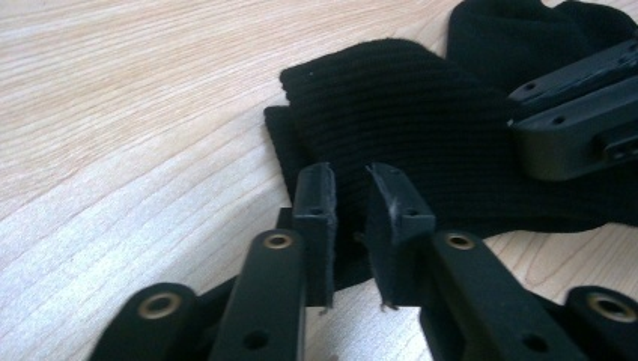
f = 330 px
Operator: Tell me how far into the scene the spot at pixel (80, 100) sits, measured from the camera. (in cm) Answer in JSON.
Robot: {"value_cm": 13}
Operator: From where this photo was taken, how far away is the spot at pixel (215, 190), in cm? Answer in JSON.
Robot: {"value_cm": 12}
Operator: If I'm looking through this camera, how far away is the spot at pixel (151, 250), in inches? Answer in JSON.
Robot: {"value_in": 4}
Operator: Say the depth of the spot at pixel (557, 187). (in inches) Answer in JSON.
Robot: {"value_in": 5}
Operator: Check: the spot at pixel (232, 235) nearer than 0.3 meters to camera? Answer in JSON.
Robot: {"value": true}
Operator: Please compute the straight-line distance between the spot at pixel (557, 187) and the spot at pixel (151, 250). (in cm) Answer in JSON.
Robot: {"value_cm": 14}
